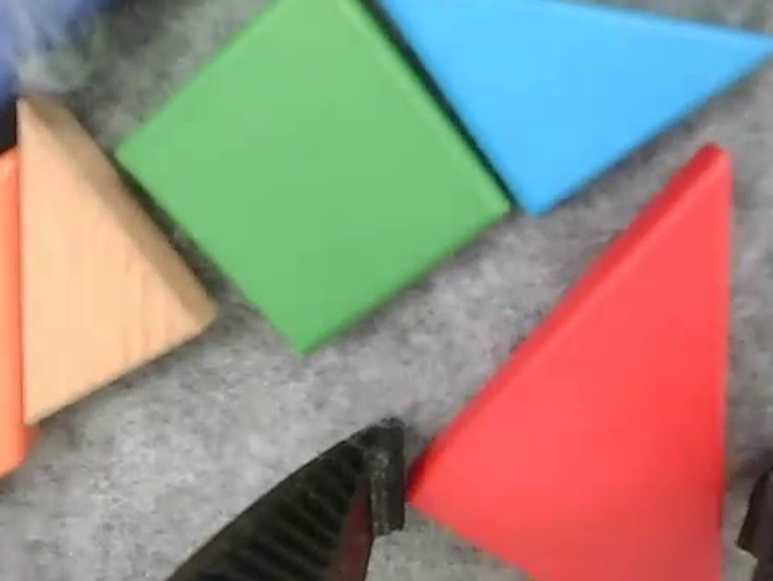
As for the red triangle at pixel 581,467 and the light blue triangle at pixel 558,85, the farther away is the red triangle.
